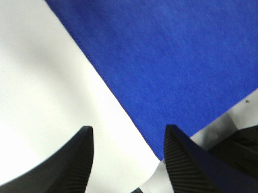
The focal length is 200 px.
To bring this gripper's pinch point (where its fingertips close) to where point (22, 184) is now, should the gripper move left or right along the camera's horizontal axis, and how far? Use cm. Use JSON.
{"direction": "left", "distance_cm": 3.3}

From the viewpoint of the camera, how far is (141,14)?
0.745 feet

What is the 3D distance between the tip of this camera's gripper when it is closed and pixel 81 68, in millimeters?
135

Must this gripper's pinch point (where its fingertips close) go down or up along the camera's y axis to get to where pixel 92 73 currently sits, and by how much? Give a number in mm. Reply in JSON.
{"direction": "up", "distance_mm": 49}

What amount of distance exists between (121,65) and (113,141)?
0.11 meters

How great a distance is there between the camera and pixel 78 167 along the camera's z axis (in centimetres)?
8.8

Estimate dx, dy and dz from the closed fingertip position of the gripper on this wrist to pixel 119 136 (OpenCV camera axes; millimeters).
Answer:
(-12, 36, 156)

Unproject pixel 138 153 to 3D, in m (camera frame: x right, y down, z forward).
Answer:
(0.016, 0.098, 0.297)

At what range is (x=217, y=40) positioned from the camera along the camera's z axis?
0.27 metres

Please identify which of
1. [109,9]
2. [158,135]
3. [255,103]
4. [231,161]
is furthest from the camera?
[255,103]

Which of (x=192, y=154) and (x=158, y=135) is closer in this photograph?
(x=192, y=154)

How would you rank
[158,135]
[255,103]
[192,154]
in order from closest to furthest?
[192,154]
[158,135]
[255,103]

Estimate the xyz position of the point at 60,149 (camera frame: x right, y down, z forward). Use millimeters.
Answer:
(-30, 28, 89)

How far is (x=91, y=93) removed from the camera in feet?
0.81

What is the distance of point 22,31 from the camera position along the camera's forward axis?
203 mm

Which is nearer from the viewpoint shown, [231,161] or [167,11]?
[167,11]

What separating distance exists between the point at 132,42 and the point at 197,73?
105 mm

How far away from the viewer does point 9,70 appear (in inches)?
8.38

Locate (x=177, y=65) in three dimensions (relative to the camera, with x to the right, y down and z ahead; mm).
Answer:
(65, -30, 262)

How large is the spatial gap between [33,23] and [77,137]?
0.509 ft

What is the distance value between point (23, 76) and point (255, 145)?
0.52 metres

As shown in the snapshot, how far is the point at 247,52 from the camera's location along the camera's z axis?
11.23 inches

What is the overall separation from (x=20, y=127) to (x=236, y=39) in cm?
29.8

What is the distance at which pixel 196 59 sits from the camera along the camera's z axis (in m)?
0.27

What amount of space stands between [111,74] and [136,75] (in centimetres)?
3.3

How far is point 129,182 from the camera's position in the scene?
0.31 metres

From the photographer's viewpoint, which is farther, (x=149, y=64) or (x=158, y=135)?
(x=158, y=135)
